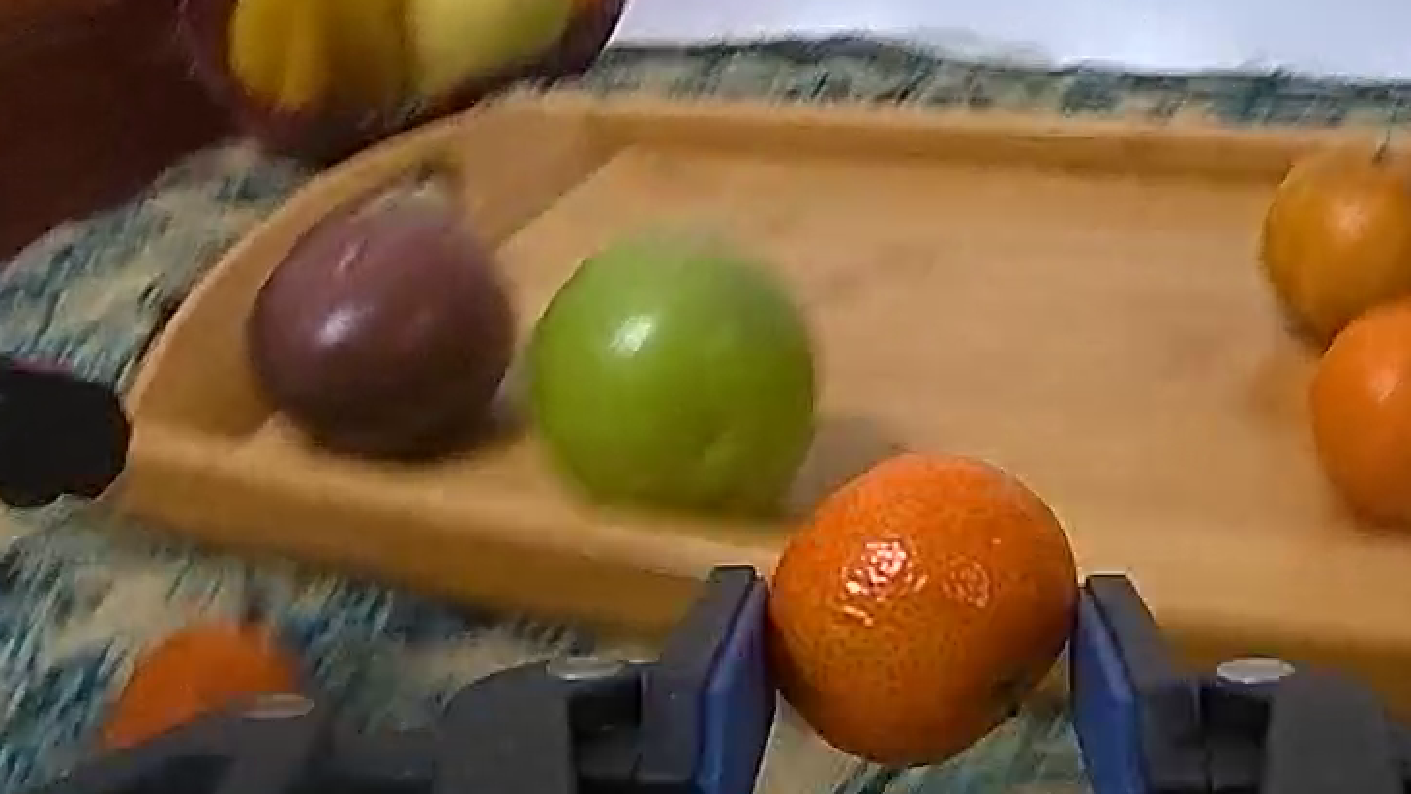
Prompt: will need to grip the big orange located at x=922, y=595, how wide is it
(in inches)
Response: 1.1 in

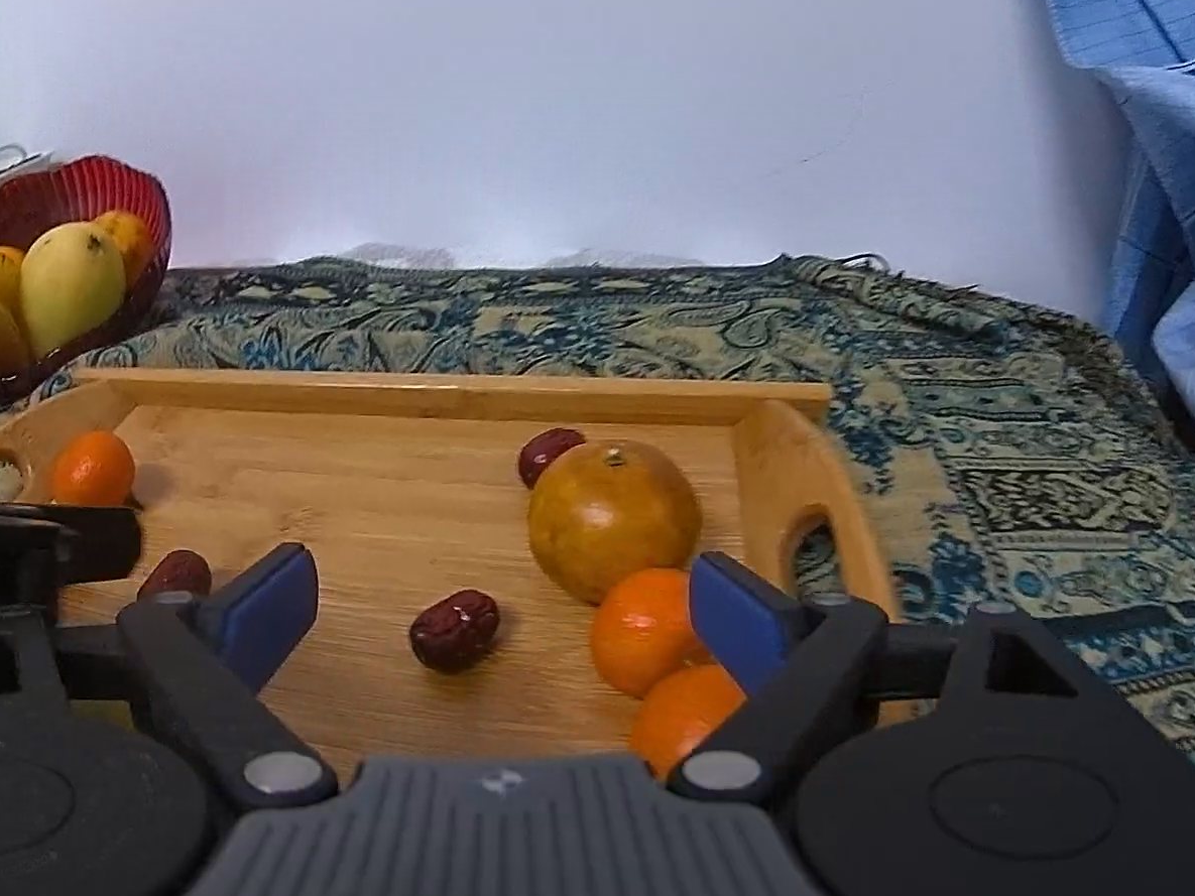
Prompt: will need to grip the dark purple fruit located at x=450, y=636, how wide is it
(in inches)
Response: 1.1 in

